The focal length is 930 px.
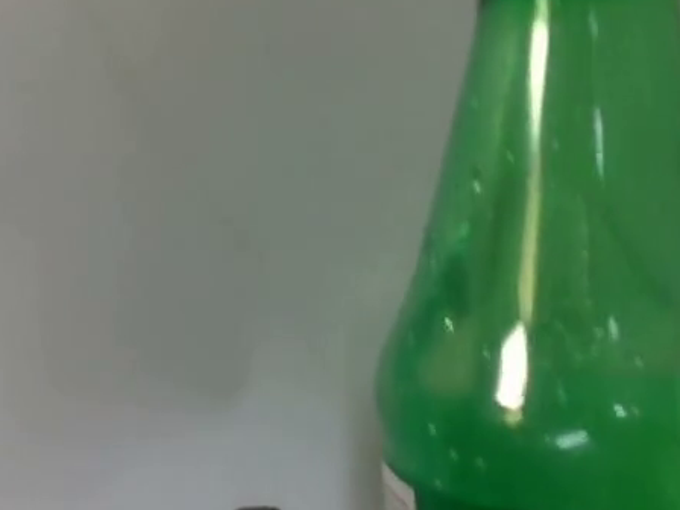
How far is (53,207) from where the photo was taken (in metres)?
0.150

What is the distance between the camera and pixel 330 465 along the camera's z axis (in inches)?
6.48

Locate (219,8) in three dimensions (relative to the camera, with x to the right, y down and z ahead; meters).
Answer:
(-0.019, -0.039, 0.150)

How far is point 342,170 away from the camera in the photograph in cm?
15.8

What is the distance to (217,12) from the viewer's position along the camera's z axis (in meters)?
0.151

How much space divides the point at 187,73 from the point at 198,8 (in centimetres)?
1.0

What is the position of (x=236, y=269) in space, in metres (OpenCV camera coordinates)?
(-0.018, 0.002, 0.157)

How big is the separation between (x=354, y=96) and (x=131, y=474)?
0.245 ft

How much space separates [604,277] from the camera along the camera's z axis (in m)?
0.149

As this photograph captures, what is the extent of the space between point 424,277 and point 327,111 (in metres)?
0.032

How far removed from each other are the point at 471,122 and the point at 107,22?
0.200 feet

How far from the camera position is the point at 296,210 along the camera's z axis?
0.157 meters

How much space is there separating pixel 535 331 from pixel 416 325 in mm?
21

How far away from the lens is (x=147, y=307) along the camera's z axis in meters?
0.155

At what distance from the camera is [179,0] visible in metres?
0.149

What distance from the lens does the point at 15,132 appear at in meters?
0.148

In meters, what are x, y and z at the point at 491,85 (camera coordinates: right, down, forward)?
(0.025, -0.028, 0.157)
